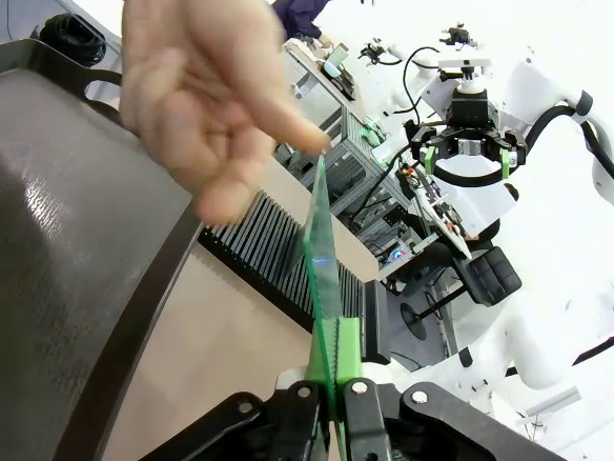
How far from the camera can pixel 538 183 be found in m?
3.21

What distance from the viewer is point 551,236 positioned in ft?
9.77

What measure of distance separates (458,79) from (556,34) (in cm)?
411.4

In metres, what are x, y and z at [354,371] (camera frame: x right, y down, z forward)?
(0.016, 0.046, 0.120)

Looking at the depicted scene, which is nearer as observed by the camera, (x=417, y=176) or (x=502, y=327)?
(x=502, y=327)

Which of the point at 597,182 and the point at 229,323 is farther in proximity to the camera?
the point at 597,182

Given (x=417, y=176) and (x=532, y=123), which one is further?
(x=417, y=176)

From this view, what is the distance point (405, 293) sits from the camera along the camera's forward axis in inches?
134.28

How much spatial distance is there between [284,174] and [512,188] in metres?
1.92

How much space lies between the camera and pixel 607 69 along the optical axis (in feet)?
9.07

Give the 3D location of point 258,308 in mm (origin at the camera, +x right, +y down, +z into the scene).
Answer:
(-61, 98, 467)

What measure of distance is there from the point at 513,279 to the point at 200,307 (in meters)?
3.12

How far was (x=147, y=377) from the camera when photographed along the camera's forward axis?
29.6 cm

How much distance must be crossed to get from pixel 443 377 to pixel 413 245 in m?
2.05

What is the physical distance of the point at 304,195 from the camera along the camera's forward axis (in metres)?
0.77

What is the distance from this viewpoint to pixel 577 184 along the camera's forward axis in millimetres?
2870

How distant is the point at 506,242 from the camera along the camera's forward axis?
333.9cm

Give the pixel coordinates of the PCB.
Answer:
(323, 264)
